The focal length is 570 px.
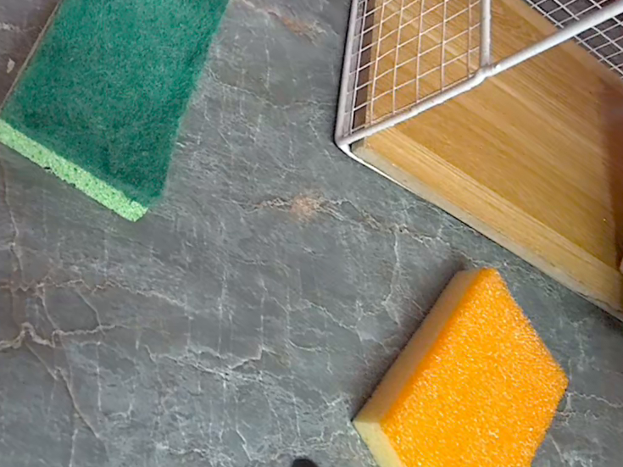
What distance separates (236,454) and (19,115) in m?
0.15

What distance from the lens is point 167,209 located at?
0.24m

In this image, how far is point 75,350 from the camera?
204 millimetres

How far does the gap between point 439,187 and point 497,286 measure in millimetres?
54

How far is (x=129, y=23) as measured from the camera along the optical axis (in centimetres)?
22.7

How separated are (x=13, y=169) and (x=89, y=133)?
3.3 centimetres

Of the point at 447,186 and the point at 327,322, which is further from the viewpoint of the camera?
the point at 447,186

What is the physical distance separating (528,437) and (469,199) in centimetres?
11.1

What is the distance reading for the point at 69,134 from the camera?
197 millimetres

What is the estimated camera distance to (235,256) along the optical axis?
26.5 centimetres

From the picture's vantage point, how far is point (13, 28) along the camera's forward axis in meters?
0.21

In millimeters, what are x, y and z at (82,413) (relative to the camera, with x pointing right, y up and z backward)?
(-82, -62, -202)

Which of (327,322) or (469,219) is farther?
(469,219)

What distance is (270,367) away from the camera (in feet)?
0.87

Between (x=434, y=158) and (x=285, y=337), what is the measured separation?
0.438ft

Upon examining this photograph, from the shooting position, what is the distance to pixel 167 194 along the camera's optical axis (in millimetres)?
247

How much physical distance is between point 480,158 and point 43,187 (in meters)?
0.26

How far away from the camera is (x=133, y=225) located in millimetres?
232

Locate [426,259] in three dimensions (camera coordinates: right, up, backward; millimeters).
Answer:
(55, -12, -352)

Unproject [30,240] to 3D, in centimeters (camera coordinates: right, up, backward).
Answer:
(-10.4, -0.4, -19.9)
